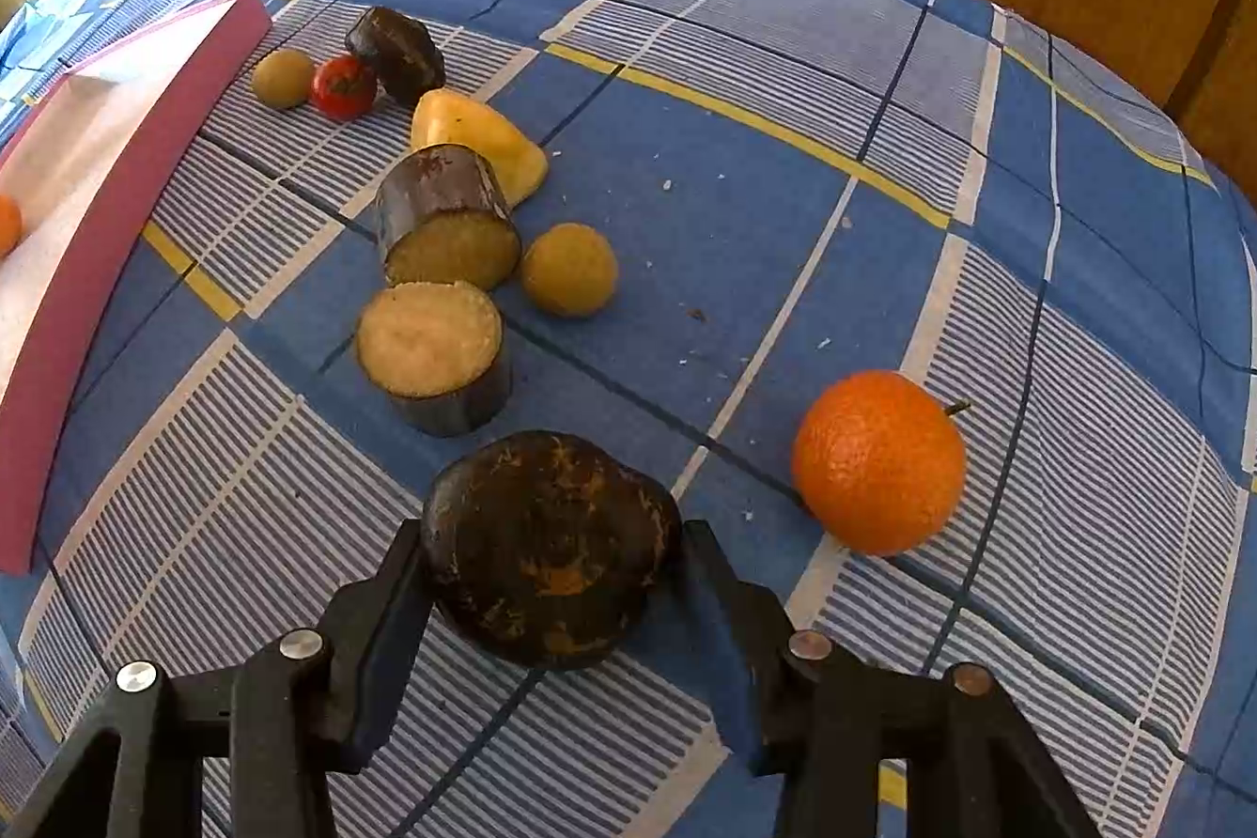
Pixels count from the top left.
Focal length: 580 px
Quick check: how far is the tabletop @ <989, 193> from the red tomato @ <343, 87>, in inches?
Estimated: 9.4 inches.
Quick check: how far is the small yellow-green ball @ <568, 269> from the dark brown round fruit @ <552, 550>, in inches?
Estimated: 2.7 inches.
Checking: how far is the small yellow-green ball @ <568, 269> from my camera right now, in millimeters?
That's 138 millimeters.
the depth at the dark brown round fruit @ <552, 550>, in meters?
Its depth is about 0.103 meters.
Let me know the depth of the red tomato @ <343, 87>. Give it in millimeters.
Approximately 183 millimeters.
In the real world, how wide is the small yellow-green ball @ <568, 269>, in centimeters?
Around 2.4 centimeters across.
